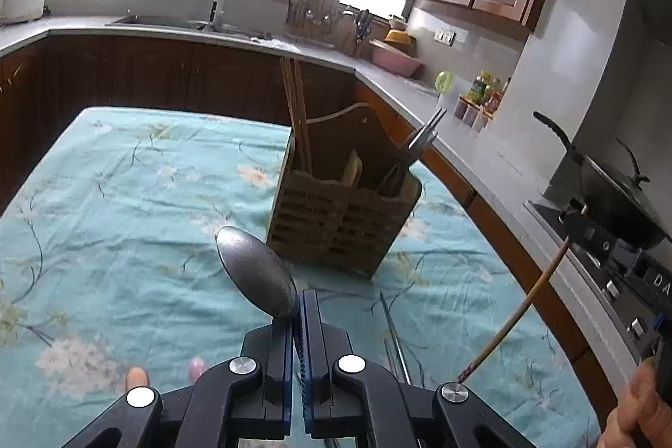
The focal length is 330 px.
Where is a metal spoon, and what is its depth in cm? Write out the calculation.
Pixel: (256, 272)
Edges: (237, 289), (277, 256)
Size in pixels = sqrt((277 - 237)^2 + (289 - 256)^2) = 52 px
True size: about 1.6 cm
Distance from the camera = focal length * true size / size in pixels = 330 * 1.6 / 52 = 10.2 cm
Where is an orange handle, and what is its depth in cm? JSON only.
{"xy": [137, 377], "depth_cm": 23.7}
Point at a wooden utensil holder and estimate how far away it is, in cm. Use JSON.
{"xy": [341, 213], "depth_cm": 37.0}
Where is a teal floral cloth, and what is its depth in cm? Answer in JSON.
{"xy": [118, 235], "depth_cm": 36.1}
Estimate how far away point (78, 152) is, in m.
0.459
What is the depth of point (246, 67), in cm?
139.5
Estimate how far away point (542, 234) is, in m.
0.570
